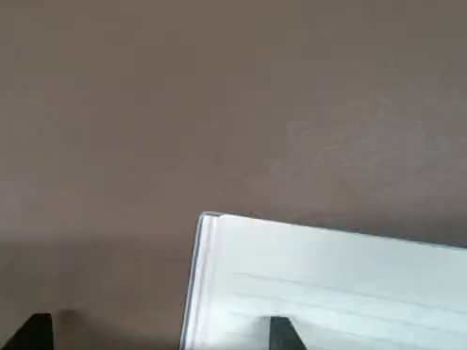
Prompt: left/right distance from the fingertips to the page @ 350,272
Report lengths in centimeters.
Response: right by 7.4cm

